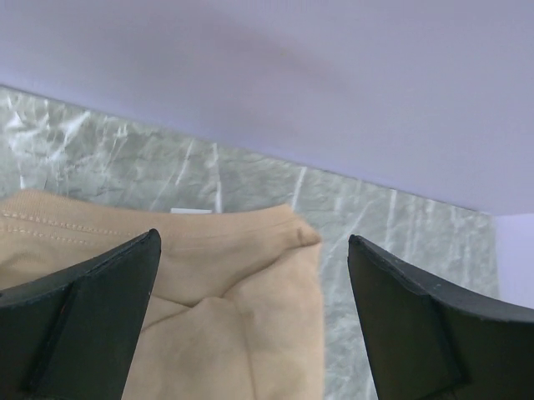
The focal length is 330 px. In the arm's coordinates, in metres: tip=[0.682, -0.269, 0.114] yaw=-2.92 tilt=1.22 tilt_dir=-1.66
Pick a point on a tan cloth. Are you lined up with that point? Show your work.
Tan cloth: at (232, 332)
Going straight down, the gripper lands at: (173, 250)
Offset right in the picture ≈ 0.051 m
Offset up in the picture ≈ -0.056 m
Picture right, in the arm's axes = (cos(yaw), sin(yaw)) = (cos(-2.92), sin(-2.92)) = (-0.976, -0.220)
Picture up, in the arm's axes = (-sin(yaw), cos(yaw)) = (0.220, -0.976)
Move = offset right × picture right + offset up × picture up = 0.051 × (-0.976, -0.220) + (-0.056) × (0.220, -0.976) = (-0.062, 0.043) m
Target = tip + move = (0.682, -0.269) + (-0.062, 0.043) = (0.620, -0.226) m
Distance to move = √((-0.062)² + 0.043²) = 0.075 m
Lined up (within 0.02 m)? 0.075 ≥ 0.02, so no
